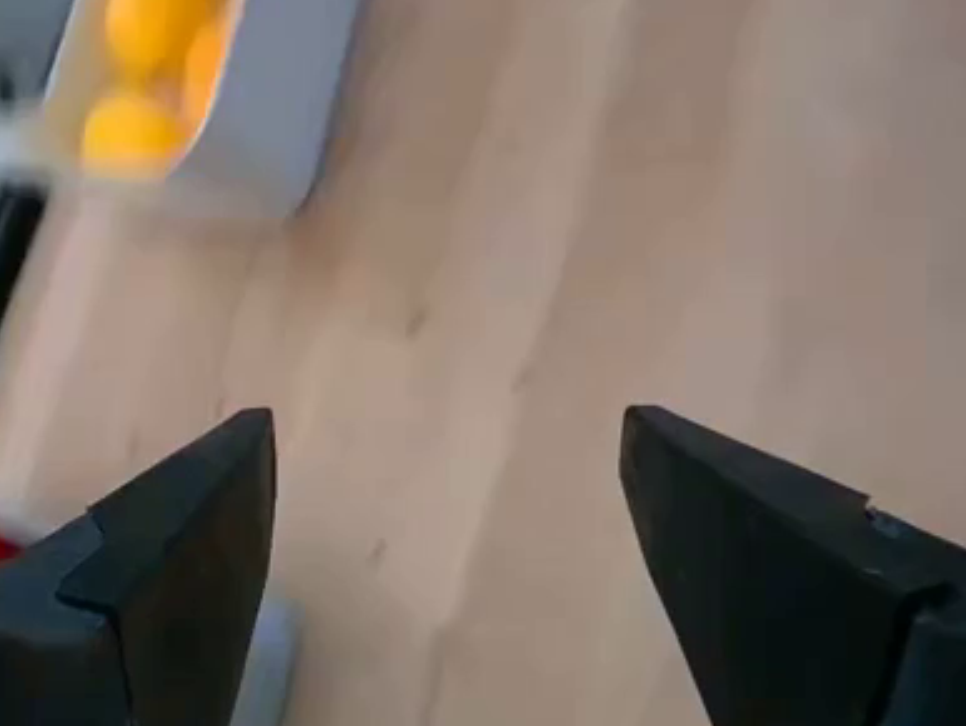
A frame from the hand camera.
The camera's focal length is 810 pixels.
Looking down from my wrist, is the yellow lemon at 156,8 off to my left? Yes
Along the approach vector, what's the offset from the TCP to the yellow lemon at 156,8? 0.32m
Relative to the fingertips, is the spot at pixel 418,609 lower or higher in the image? Lower
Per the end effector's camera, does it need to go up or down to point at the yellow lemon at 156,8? Up
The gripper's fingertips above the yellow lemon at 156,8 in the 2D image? No
